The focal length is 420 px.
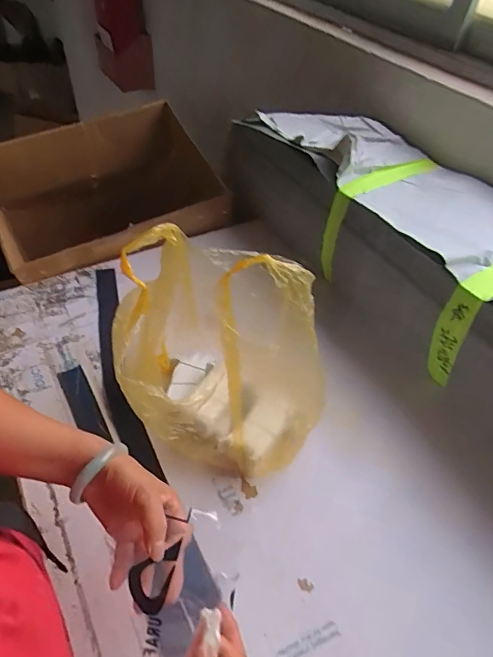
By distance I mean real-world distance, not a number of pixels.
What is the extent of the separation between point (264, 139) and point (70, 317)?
518mm

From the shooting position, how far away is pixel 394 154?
831mm

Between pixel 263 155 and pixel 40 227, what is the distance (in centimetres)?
61.5

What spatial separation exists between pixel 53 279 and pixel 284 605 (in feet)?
2.208

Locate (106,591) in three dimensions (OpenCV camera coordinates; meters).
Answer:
(-0.163, 0.306, 0.493)

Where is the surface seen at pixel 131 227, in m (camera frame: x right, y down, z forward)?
(-0.228, -0.200, 0.837)

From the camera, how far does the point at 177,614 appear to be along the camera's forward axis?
1.569ft

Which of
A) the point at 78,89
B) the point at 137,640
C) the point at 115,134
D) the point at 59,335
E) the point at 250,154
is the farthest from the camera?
the point at 78,89

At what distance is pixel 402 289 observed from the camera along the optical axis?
0.662 m

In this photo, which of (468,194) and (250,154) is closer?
(468,194)

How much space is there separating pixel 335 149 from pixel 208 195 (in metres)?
0.297

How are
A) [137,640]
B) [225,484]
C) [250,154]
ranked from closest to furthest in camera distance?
[137,640] → [225,484] → [250,154]

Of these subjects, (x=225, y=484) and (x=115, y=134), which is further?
(x=115, y=134)

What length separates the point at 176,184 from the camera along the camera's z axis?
0.984 m

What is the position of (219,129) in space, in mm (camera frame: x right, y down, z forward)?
(-62, -459, 975)

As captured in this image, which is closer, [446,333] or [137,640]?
[137,640]

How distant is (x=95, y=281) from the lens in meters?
0.831

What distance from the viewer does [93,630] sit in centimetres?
46.1

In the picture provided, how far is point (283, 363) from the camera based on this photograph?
0.572 metres

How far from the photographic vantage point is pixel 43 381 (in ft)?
2.199

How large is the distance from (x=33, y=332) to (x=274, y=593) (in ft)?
1.824

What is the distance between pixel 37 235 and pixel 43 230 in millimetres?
20

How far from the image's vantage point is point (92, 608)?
47.9 centimetres
